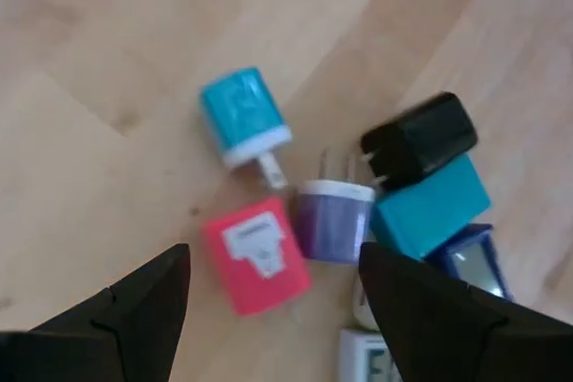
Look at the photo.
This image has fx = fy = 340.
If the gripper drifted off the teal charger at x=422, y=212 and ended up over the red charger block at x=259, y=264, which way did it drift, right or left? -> left
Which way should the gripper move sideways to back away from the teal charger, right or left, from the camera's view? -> left
